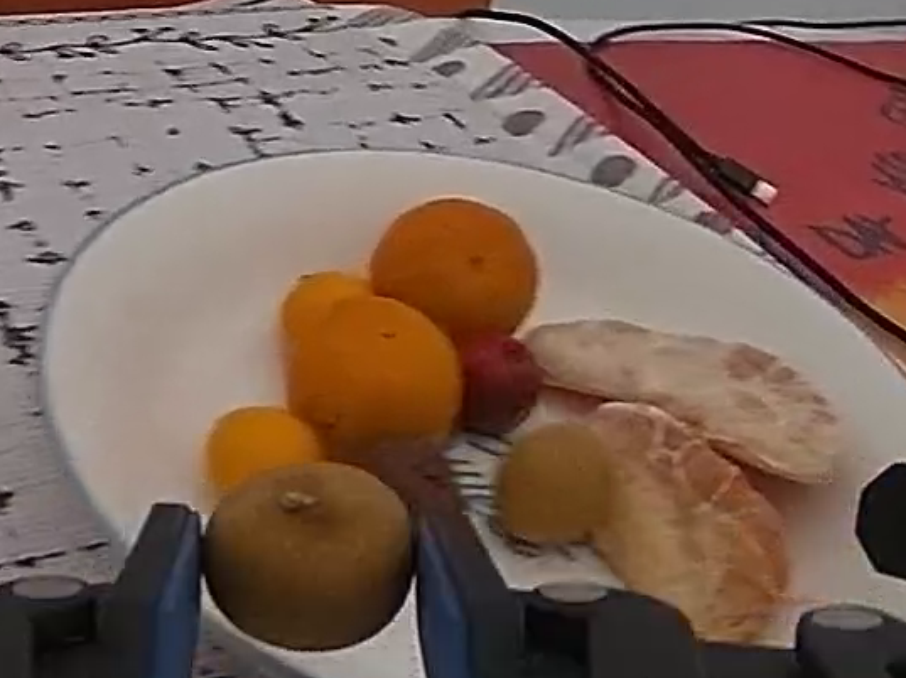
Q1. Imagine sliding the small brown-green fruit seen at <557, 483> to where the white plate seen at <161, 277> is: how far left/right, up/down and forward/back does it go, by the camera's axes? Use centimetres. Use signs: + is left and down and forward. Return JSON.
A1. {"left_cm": 8.8, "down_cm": -4.3, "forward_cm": 2.8}

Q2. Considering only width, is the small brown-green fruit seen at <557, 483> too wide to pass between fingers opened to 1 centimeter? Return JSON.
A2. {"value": true}

